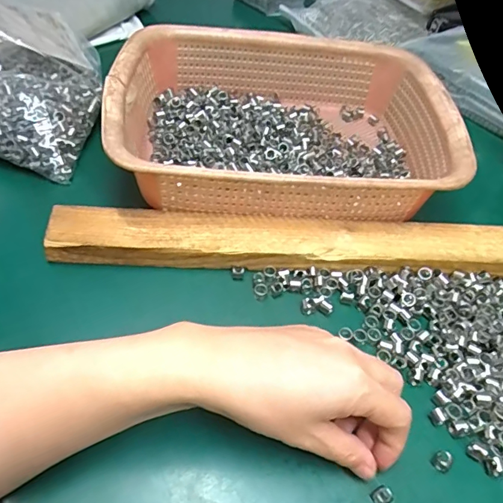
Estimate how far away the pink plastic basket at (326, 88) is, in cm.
41.3
